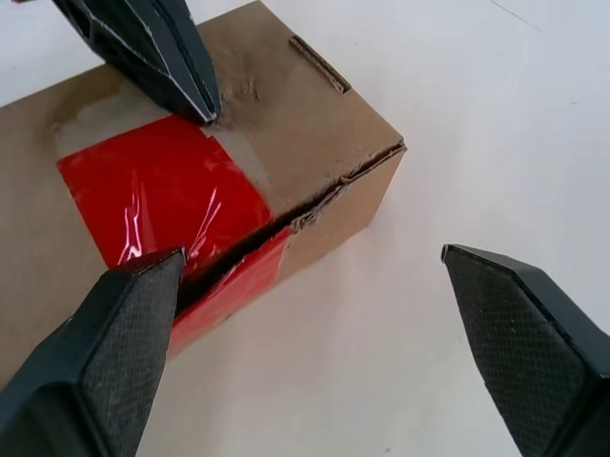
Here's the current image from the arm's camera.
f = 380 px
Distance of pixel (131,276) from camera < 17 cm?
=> Yes.
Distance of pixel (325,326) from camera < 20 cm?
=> Yes.
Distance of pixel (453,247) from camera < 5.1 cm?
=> No.
